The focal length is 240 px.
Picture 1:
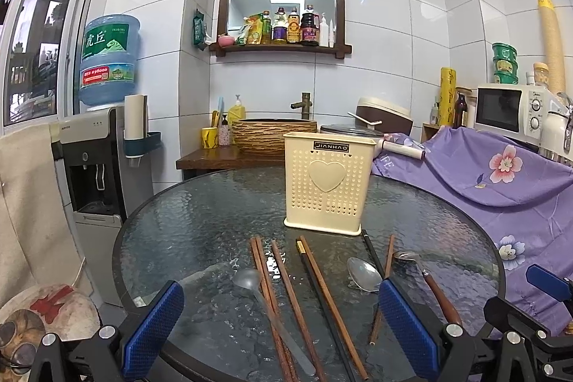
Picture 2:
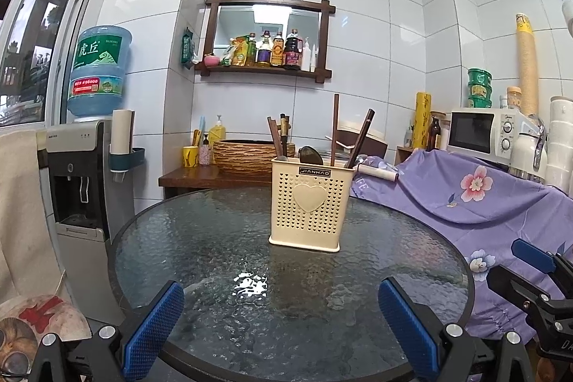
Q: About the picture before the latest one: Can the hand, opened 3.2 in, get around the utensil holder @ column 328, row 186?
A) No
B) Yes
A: A
